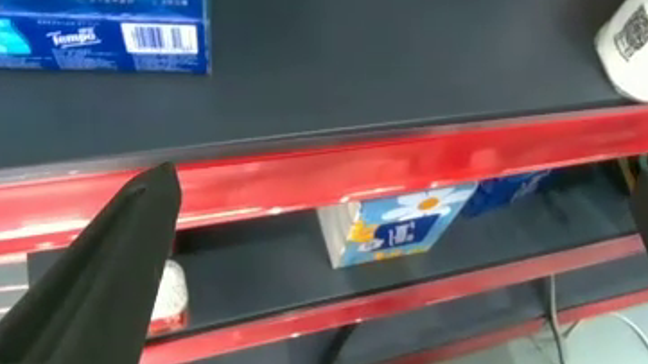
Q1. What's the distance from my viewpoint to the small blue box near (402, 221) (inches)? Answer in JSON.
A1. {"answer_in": 26.2}

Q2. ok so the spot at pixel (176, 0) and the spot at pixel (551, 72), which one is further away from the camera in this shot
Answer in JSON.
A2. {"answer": "spot at pixel (551, 72)"}

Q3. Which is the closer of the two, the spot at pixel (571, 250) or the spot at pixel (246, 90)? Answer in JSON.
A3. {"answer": "spot at pixel (246, 90)"}

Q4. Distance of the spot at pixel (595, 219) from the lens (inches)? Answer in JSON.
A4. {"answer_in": 34.4}

